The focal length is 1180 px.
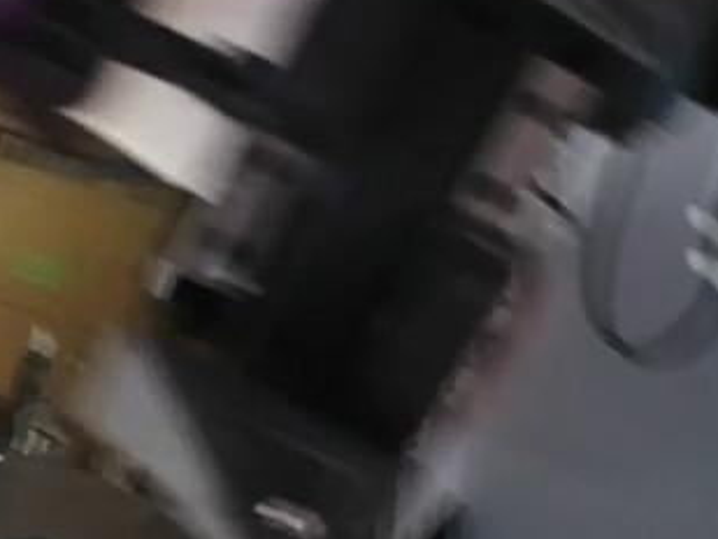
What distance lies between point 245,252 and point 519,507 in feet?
1.504

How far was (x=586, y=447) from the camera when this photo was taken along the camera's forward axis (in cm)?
60.9

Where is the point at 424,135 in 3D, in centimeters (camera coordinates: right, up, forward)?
(1.3, 2.7, 23.9)

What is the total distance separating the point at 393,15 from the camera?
22.3 centimetres

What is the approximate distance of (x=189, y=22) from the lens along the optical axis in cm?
28.1

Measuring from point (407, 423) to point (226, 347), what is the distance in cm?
4.1

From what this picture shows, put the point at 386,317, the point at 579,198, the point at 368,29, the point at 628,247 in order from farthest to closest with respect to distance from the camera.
the point at 579,198 → the point at 628,247 → the point at 386,317 → the point at 368,29

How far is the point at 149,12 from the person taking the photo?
27.9cm

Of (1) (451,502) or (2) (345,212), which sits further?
(1) (451,502)

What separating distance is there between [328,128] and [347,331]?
0.044 metres

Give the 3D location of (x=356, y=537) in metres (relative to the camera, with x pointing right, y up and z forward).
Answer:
(0.000, -0.046, 0.202)

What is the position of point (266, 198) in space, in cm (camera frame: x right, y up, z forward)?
(-1.9, 1.5, 24.3)

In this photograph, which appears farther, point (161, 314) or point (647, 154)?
point (647, 154)

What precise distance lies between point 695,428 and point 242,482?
358 millimetres

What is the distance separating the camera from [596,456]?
0.597m

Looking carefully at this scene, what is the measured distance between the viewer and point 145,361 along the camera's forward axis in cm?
22.1

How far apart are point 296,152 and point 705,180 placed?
38.3 cm

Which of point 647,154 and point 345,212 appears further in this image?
point 647,154

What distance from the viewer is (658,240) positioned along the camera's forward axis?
23.79 inches

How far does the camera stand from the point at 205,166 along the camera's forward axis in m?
0.273

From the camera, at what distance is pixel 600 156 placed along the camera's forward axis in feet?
2.350

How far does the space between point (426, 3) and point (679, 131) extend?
0.424 metres

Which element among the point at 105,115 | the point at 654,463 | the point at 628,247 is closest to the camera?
the point at 105,115
